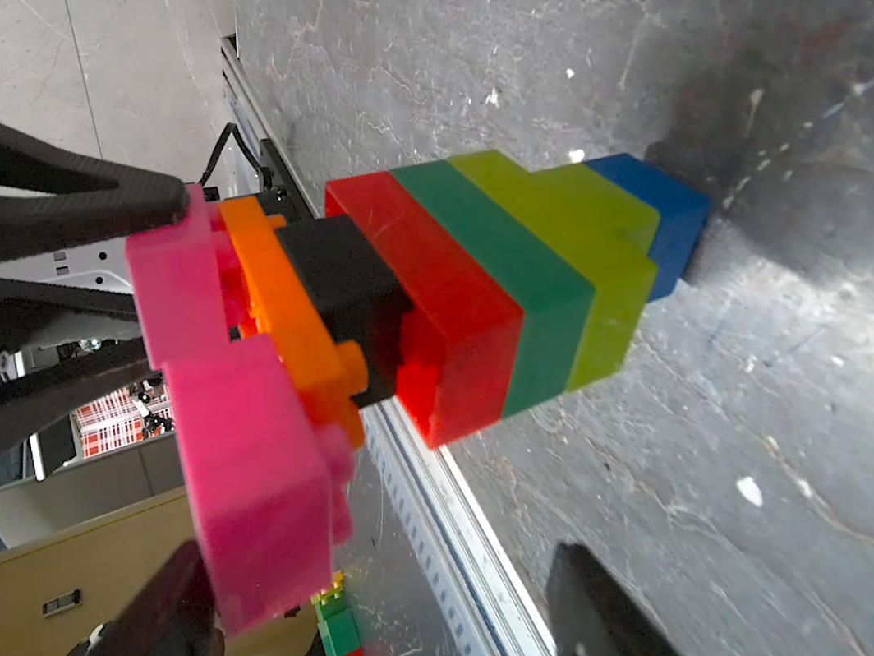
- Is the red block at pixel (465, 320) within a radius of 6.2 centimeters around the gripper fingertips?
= yes
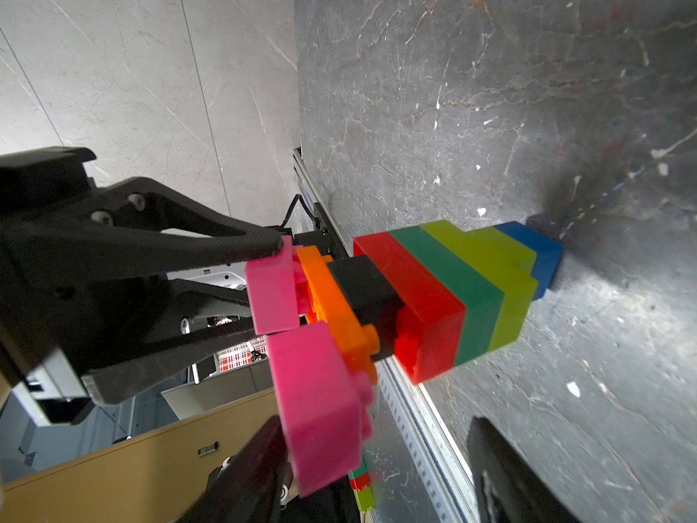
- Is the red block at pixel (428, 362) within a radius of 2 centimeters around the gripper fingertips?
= no
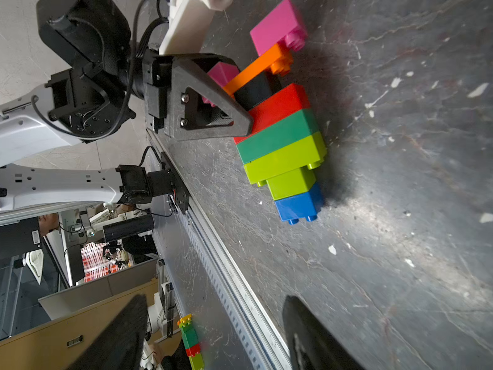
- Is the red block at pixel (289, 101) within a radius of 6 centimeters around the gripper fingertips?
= no
